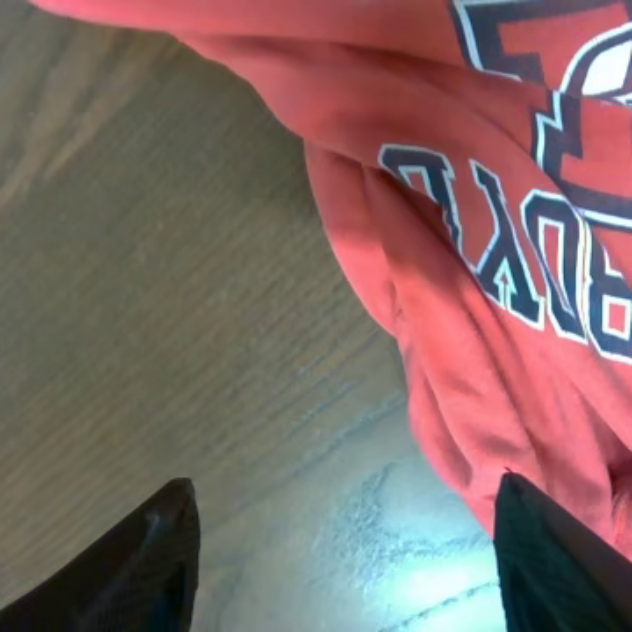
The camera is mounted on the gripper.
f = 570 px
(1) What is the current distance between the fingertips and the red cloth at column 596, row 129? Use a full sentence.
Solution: The Euclidean distance from the gripper fingertips to the red cloth at column 596, row 129 is 14.1 cm.
